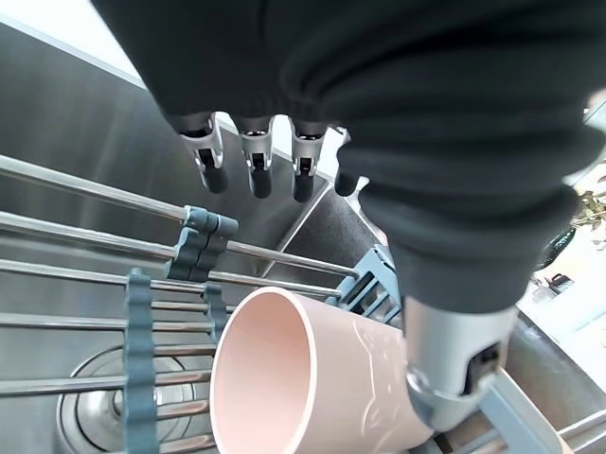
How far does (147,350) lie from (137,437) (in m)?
0.045

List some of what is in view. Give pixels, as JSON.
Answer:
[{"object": "pink mug", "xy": [312, 379]}]

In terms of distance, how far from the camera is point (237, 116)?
0.339 ft

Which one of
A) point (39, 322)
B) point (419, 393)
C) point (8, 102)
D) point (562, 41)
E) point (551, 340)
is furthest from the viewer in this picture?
point (551, 340)

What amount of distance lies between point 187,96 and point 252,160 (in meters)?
0.076

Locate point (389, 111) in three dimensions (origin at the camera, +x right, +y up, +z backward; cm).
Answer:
(1.4, 2.2, -4.8)

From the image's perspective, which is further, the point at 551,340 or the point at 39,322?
the point at 551,340

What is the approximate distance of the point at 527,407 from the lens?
0.190 meters

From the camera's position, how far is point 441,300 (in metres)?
0.053

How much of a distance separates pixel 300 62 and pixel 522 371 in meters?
0.523

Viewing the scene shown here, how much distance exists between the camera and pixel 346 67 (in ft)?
0.166

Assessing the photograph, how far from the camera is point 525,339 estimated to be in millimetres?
436

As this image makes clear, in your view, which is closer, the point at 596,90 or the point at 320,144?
the point at 596,90

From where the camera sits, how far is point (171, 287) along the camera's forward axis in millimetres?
206

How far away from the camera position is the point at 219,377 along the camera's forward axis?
15.8 centimetres

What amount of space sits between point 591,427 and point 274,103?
48.6 centimetres

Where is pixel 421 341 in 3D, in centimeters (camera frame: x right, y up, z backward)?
(2.4, -2.0, -6.1)

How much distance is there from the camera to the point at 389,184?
5.3 cm
